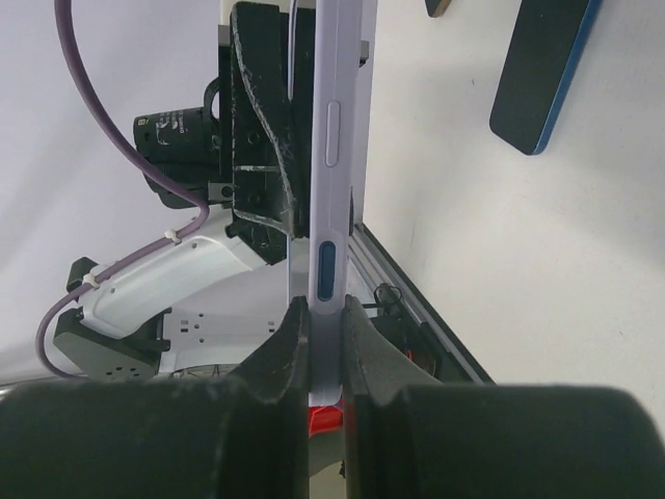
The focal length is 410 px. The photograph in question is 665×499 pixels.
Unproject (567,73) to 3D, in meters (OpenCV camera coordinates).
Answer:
(0.165, -0.128, 0.282)

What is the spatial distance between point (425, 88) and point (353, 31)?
1.380ft

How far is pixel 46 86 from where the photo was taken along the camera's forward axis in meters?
0.60

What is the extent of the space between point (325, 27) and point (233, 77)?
103 mm

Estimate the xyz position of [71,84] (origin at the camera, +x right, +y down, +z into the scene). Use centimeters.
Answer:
(-39.9, -25.8, 61.0)

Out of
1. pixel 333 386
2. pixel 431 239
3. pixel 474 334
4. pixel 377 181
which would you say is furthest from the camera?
pixel 377 181

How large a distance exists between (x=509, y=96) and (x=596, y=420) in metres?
0.36

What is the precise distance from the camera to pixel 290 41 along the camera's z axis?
0.607 feet

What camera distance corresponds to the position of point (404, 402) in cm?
3.4

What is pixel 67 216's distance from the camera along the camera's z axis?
0.70 m

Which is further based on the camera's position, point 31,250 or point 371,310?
point 31,250

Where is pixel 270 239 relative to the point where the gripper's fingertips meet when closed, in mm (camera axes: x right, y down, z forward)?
(-52, -30, 192)

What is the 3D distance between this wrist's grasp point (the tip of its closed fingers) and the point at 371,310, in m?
0.51

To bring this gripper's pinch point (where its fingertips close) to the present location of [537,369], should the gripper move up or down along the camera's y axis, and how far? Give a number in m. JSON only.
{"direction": "down", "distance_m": 0.081}

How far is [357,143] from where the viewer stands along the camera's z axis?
0.76 m

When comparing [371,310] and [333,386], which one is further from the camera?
[371,310]

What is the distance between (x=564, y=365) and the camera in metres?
0.32

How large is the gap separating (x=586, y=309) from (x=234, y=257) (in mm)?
275

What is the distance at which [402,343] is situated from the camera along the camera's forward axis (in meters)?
0.57

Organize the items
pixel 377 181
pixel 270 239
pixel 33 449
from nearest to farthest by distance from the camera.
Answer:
pixel 33 449 < pixel 270 239 < pixel 377 181

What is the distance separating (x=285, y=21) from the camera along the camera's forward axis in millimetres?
190

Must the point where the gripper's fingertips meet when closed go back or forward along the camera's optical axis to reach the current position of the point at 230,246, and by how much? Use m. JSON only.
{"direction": "forward", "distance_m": 0.188}

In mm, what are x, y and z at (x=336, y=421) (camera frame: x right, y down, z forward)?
(6, 394, 955)

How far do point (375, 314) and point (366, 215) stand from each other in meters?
0.19

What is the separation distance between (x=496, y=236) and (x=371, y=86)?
39.3 centimetres

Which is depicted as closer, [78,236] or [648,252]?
[648,252]

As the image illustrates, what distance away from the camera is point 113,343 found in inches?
15.37
